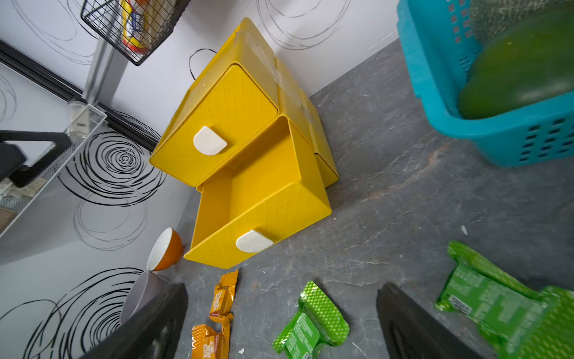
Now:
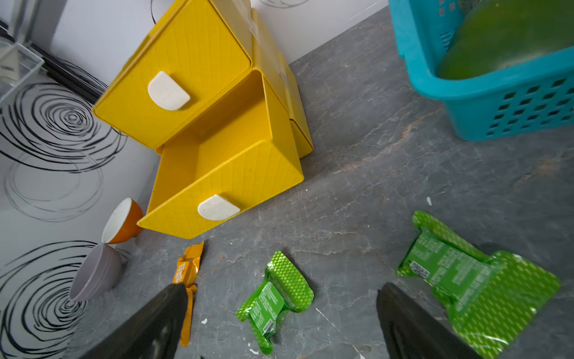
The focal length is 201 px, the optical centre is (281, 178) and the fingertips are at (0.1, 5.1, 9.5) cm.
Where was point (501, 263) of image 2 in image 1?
[553, 299]
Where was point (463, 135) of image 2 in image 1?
[494, 162]
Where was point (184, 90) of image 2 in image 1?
[222, 138]
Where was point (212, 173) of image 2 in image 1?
[249, 211]
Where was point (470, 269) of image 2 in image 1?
[517, 306]
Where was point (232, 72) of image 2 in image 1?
[262, 120]
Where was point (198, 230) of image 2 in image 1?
[235, 261]
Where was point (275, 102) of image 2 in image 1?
[300, 141]
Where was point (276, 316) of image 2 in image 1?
[312, 349]
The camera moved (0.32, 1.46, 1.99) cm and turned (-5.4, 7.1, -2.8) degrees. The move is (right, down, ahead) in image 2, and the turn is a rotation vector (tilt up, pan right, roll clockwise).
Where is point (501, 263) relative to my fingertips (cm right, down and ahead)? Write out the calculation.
In image 1: (553, 299)
Lens distortion: small
Without the rotation = (553, 299) rotated by (5.4, -7.1, 2.8) degrees = (478, 271)
Disparity in x = 478 - 501 = -23 px
Pixels from centre = 478 - 281 = 197 px
Depth = (focal length × move right - pixels from centre × move ahead) / disparity = (201 × 0.32 - 197 × 1.99) / (-23) = (64.32 - 392.03) / (-23) = -327.71 / (-23) = 14.2 cm
Right of the camera ≈ 15.6 cm
Down from the camera ≈ 5.6 cm
From the fingertips = (right, down, depth) - fingertips = (15.6, 5.6, 14.2) - (0.1, 5.1, 9.5) = (15.5, 0.5, 4.7) cm
Would the fingertips close on that exact spot? no
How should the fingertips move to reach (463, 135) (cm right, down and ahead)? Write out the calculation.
In image 1: (494, 162)
Lens distortion: small, but non-square pixels can throw off triangulation
Depth by eye ≈ 19.6 cm
Right of the camera ≈ 17.9 cm
Down from the camera ≈ -3.9 cm
From the fingertips = (right, down, depth) - fingertips = (17.9, -3.9, 19.6) - (0.1, 5.1, 9.5) = (17.8, -9.0, 10.1) cm
Would the fingertips close on that exact spot? no
